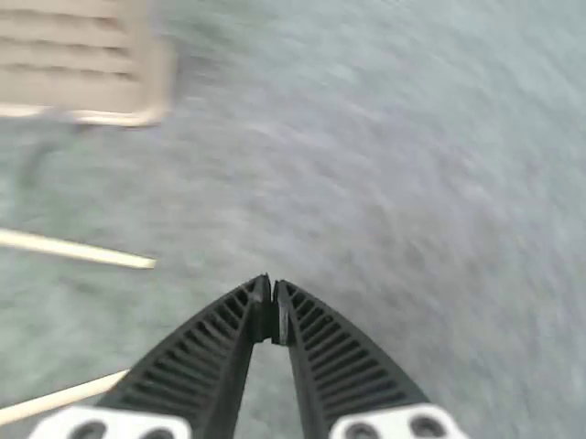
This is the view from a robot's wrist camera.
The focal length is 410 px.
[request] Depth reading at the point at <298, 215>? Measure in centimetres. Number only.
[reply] 22.0
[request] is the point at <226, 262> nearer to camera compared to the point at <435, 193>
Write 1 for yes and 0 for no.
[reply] 1
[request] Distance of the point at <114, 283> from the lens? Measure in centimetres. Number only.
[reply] 19.1
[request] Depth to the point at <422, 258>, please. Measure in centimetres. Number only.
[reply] 22.1
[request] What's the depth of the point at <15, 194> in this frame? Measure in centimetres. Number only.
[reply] 20.2
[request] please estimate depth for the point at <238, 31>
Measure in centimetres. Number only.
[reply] 27.1
